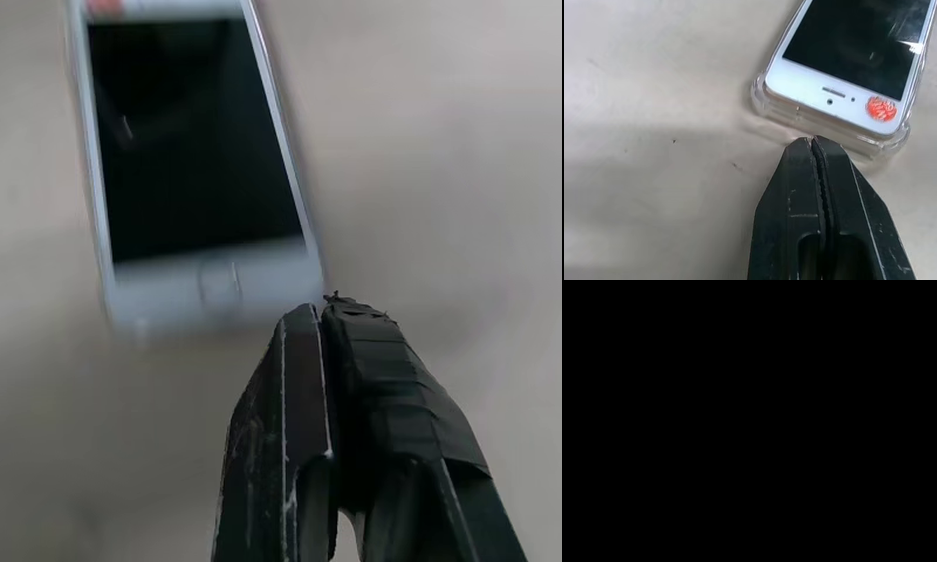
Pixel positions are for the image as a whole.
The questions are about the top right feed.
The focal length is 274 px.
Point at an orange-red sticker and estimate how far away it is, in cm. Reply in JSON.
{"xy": [882, 109], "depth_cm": 10.5}
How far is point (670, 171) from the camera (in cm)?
9.7
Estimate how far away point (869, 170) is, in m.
0.100
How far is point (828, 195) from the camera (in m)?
0.065
